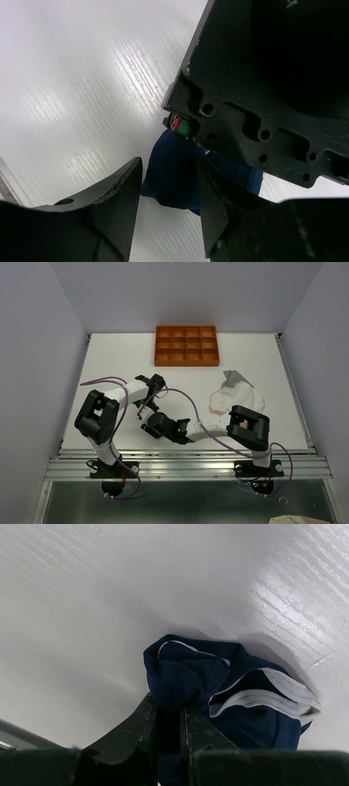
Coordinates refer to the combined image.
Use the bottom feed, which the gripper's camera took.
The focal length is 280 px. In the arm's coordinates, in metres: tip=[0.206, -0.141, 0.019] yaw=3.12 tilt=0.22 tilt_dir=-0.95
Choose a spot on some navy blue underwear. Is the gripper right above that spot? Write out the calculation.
Navy blue underwear: at (244, 708)
Where the gripper would land: (175, 682)
Gap right in the image: about 0.039 m
Gap up in the image: about -0.005 m
Image right, in the arm's axes = (cos(yaw), sin(yaw)) = (cos(3.12), sin(3.12)) = (-1.000, 0.022)
Image up, in the arm's axes = (-sin(yaw), cos(yaw)) = (-0.022, -1.000)
Move = gap right * image right + gap up * image up = 0.039 * (-1.000, 0.022) + (-0.005) * (-0.022, -1.000) = (-0.039, 0.006) m
New position = tip + move = (0.206, -0.141) + (-0.039, 0.006) = (0.167, -0.135) m
Distance to move = sqrt((-0.039)^2 + 0.006^2) = 0.039 m
Lined up (within 0.02 m)? 0.039 >= 0.02, so no
